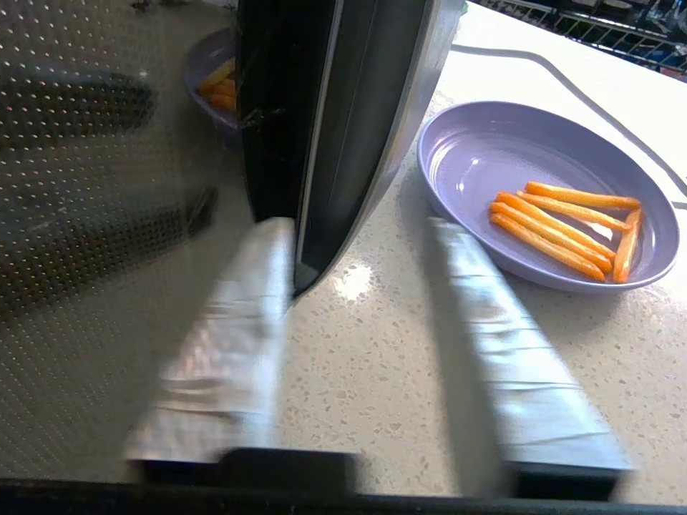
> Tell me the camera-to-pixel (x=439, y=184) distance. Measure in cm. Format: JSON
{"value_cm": 36}
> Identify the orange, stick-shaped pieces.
They are fries, possibly sweet potato fries.
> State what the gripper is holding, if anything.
Nothing.
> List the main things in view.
A purple dish of fries, a speckled countertop, a dark appliance with a mesh-patterned glass panel, a grey cord, a wire rack and the gripper's two silvery fingers.
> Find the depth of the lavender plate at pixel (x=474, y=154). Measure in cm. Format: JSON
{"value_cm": 40}
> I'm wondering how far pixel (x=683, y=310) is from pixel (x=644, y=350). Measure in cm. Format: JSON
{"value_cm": 6}
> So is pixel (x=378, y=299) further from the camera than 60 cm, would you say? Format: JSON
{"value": false}
